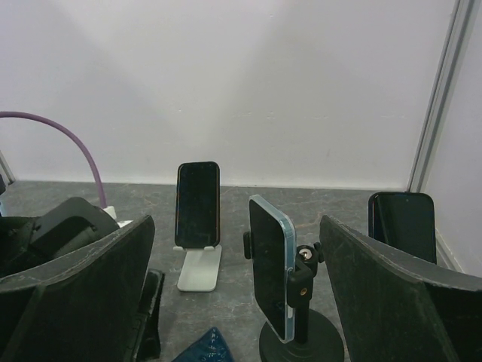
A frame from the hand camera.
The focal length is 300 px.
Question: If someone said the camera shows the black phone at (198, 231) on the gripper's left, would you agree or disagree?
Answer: agree

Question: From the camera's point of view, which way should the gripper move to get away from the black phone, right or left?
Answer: right

